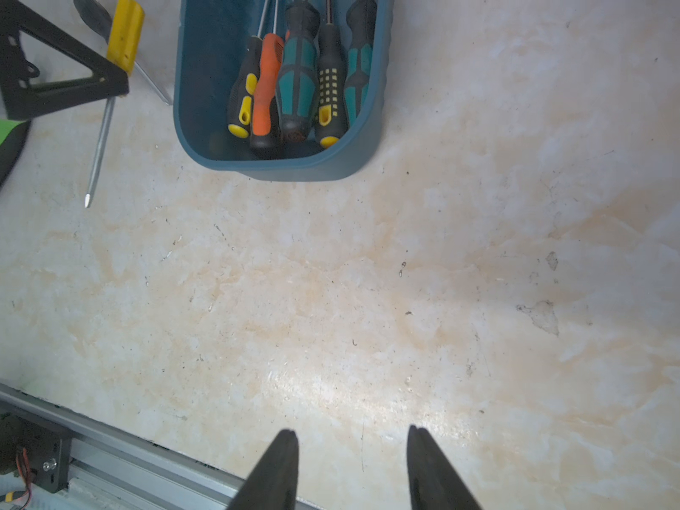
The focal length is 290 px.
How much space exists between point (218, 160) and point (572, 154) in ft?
0.823

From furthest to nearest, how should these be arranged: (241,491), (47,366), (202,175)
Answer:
(47,366) > (202,175) > (241,491)

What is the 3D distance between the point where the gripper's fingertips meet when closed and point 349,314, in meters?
0.149

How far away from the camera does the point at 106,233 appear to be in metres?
0.352

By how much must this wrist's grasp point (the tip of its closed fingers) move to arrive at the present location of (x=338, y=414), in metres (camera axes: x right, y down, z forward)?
(-0.006, 0.071, 0.145)

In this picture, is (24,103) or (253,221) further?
(253,221)

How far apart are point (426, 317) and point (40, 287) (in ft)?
1.595

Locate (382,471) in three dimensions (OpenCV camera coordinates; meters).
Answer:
(0.034, 0.163, 0.221)

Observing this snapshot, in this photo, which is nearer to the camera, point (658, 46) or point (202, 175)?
point (658, 46)

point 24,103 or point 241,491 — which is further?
point 24,103

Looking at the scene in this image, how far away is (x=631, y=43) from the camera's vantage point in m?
0.186

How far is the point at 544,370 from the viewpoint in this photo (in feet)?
0.617

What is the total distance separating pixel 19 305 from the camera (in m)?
0.402

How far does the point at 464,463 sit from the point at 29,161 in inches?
23.99

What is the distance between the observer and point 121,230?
344 millimetres

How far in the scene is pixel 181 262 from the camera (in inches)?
12.17

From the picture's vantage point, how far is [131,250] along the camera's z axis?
13.22 inches

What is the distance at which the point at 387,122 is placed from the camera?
0.241 metres

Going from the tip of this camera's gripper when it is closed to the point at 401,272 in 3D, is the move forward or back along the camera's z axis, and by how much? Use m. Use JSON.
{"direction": "forward", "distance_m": 0.136}

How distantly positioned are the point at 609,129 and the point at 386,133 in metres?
0.152

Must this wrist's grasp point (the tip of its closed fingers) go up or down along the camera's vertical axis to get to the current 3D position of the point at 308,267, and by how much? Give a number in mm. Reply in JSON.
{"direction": "up", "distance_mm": 44}

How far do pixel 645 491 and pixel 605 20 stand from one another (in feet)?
0.947

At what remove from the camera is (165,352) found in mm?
308

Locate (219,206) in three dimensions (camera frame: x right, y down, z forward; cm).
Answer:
(-12.1, -4.4, 29.7)

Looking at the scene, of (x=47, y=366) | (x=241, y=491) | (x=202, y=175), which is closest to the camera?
(x=241, y=491)

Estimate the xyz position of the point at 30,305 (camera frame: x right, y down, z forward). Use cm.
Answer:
(-40.7, 6.3, 39.4)

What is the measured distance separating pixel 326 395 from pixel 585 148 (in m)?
0.260
